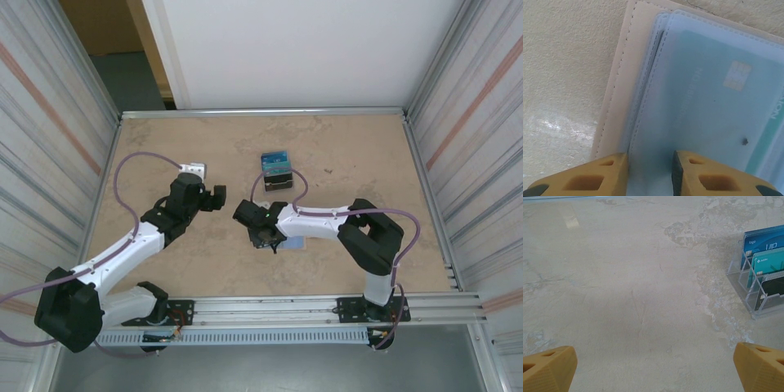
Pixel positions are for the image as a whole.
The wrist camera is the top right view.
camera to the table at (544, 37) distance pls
roughly 9.3 cm
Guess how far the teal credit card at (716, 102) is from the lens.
roughly 9.3 cm
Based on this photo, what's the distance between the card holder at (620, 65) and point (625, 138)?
roughly 3.4 cm
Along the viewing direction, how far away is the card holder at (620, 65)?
roughly 9.4 cm
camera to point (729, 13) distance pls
roughly 8.9 cm
